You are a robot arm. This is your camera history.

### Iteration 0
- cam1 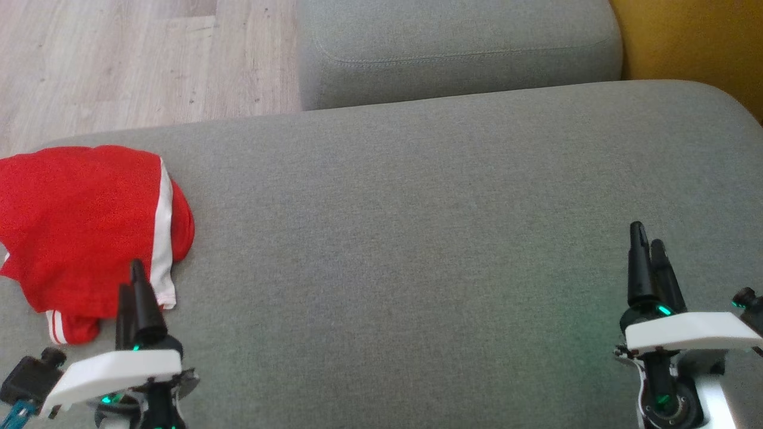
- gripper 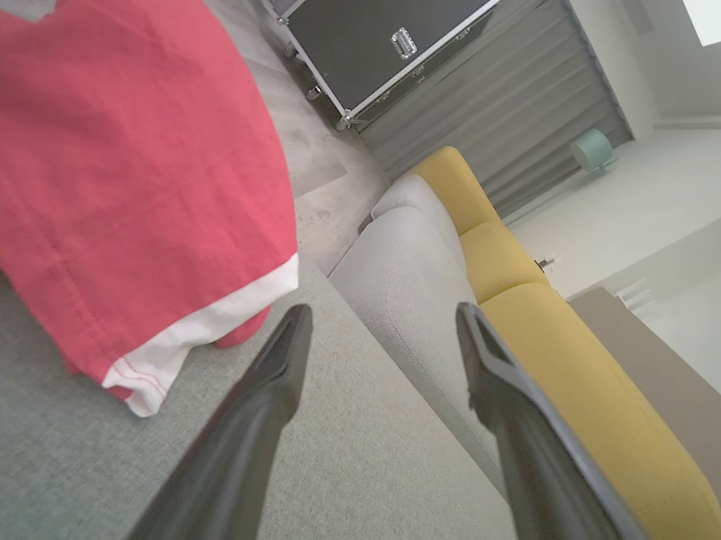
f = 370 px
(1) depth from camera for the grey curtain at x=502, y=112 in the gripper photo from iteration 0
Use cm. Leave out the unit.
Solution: 329.4

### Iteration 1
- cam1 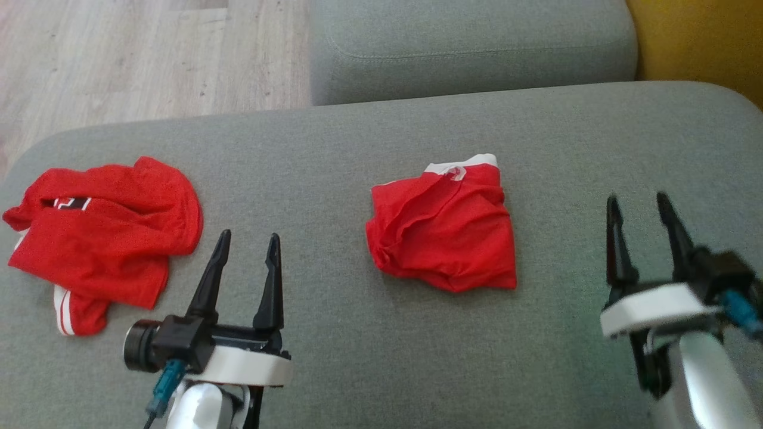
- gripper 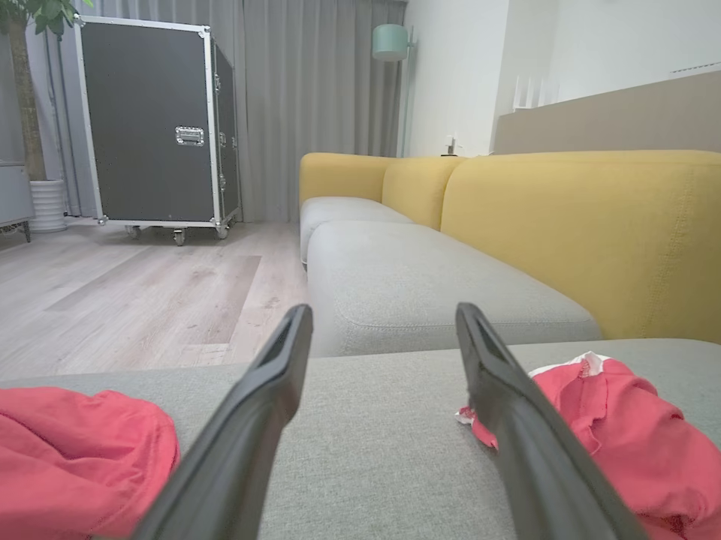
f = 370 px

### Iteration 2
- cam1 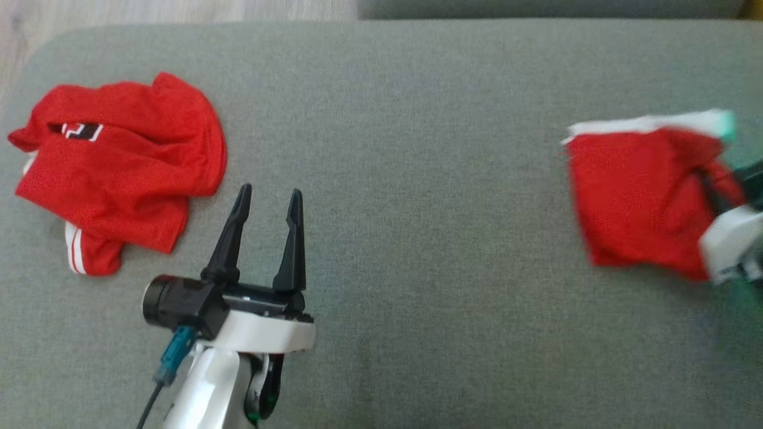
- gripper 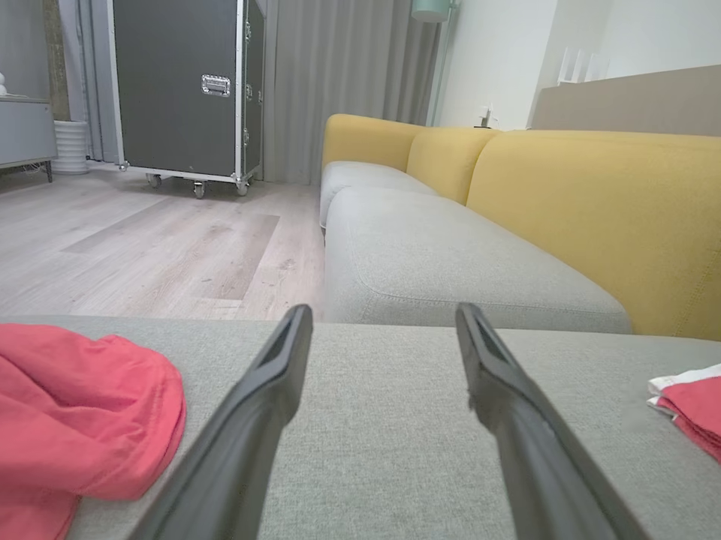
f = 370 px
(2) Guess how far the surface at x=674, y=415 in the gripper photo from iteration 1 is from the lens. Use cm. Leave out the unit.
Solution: 24.5
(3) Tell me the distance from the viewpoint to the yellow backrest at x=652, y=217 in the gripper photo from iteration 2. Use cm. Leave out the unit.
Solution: 69.9
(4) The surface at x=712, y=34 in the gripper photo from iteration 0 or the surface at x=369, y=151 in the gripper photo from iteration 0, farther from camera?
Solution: surface at x=369, y=151 in the gripper photo from iteration 0
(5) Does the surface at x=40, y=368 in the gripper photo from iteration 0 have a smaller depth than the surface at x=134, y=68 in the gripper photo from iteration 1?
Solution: yes
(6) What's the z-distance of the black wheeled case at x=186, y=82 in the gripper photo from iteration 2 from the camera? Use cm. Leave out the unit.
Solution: 221.1
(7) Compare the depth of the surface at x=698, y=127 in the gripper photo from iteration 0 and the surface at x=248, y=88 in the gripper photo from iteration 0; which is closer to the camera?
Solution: surface at x=248, y=88 in the gripper photo from iteration 0
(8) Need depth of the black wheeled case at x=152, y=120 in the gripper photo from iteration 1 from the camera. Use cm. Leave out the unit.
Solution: 225.3
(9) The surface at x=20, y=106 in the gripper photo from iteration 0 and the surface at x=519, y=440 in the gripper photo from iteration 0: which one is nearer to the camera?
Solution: surface at x=519, y=440 in the gripper photo from iteration 0
